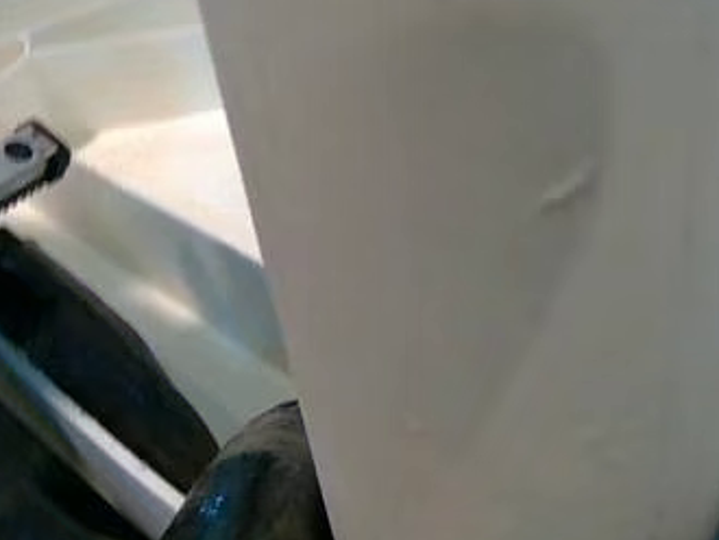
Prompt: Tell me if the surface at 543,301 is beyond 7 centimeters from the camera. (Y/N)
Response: N

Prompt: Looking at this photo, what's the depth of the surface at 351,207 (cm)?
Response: 5.5 centimeters

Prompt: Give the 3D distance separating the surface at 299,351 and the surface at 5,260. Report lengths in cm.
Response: 11.6 centimeters

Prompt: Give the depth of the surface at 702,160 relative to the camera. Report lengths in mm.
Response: 52 millimeters

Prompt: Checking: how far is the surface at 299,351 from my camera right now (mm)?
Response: 63 millimeters

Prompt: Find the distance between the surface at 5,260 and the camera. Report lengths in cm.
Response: 16.3 centimeters

